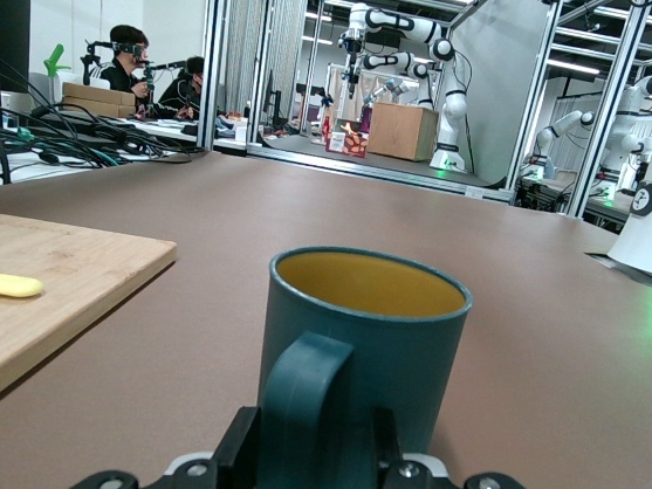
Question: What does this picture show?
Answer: It shows a robot gripper's close-up view of a teal mug at a brown table, in a lab with white robot arms and people in the background.

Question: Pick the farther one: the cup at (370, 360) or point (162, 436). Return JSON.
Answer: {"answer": "point (162, 436)"}

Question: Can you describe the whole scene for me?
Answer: A dark teal mug with a yellow inside is in front of a gripper, above a brown tabletop with a wooden board at the left. Behind it, white robot arms stand around metal-framed workstations, one with a cardboard box on it. At the upper left, two people are near a desk cluttered with cables and boxes.

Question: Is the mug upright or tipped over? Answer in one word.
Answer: Upright

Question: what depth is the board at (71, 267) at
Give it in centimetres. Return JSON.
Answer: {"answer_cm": 34.3}

